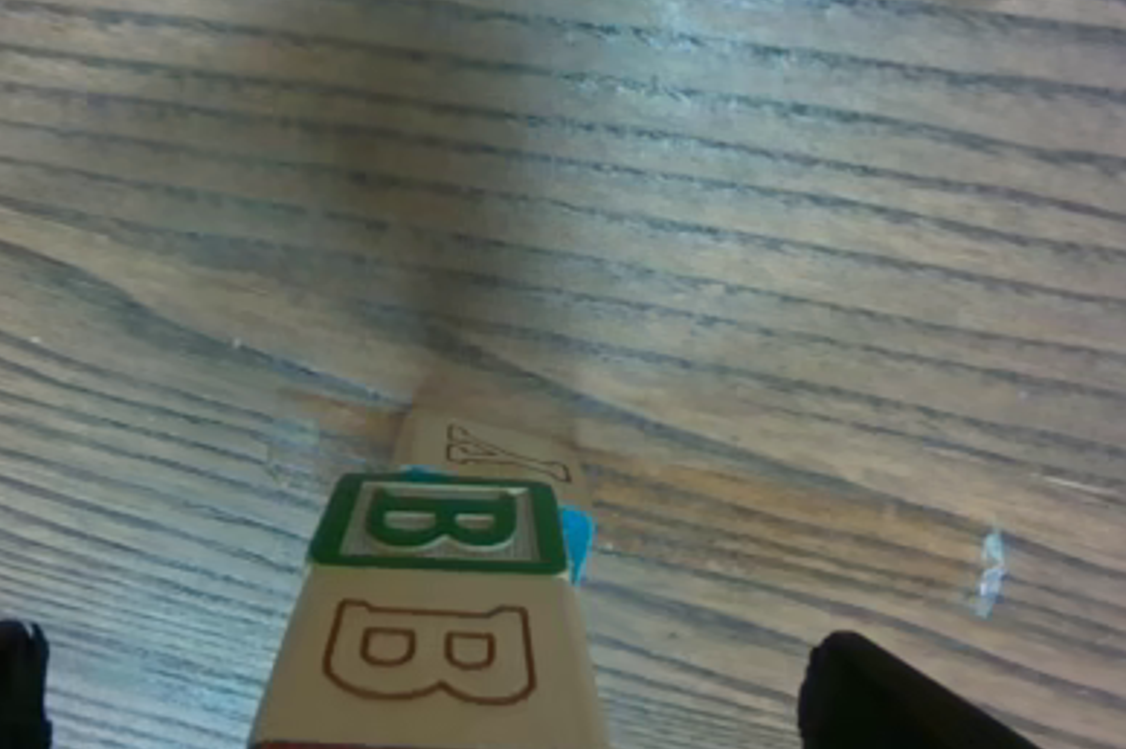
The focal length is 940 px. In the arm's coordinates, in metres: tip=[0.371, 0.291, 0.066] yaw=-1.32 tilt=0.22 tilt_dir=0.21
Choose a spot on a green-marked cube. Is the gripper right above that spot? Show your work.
Green-marked cube: at (422, 521)
Spot straight below the gripper: (448, 478)
Error right in the image ≈ -0.003 m
Error up in the image ≈ 0.008 m (measured parallel to the ground, though from here the point appears below the landing spot)
Image right, in the arm's axes = (cos(yaw), sin(yaw)) = (cos(-1.32), sin(-1.32)) = (0.248, -0.969)
Image up, in the arm's axes = (-sin(yaw), cos(yaw)) = (0.969, 0.248)
Move = error right × image right + error up × image up = -0.003 × (0.248, -0.969) + 0.008 × (0.969, 0.248) = (0.007, 0.005) m
Goal = tip + move = (0.371, 0.291) + (0.007, 0.005) = (0.378, 0.296) m
Distance to move = √(0.007² + 0.005²) = 0.009 m
Lined up (within 0.02 m)? 0.009 < 0.02, so yes
